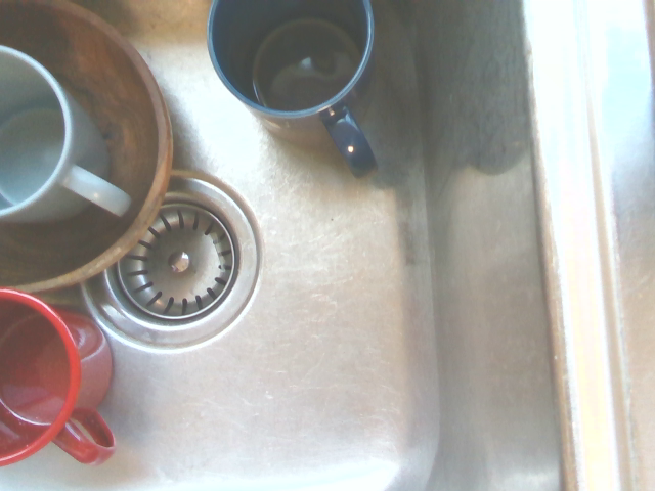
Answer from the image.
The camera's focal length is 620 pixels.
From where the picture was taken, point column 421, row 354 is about 395 millimetres away.
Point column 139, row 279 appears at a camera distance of 402 millimetres.
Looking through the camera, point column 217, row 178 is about 403 millimetres away.
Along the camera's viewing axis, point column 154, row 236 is 403 millimetres out.
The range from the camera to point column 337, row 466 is 390 millimetres.
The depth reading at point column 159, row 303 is 401 millimetres.
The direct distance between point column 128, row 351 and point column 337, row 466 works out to 150 millimetres.
